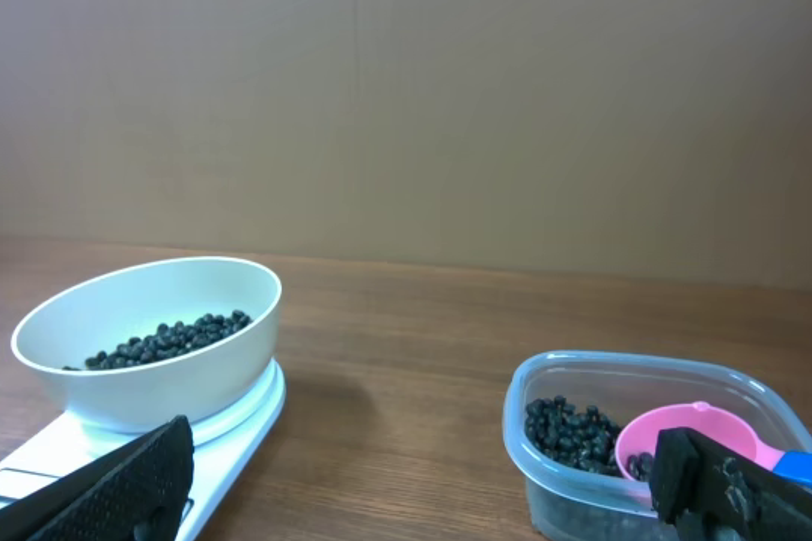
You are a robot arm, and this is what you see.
### Is the pink scoop at 692,415 right of the gripper or left of it?
Right.

### For alignment with the scale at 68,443, would you move the gripper left or right?
Left.

### is the gripper right of the bowl at 109,309
(Y/N)
Y.

### How much reach is still needed along the approach axis to get level with the bowl at 109,309?
Around 261 millimetres.

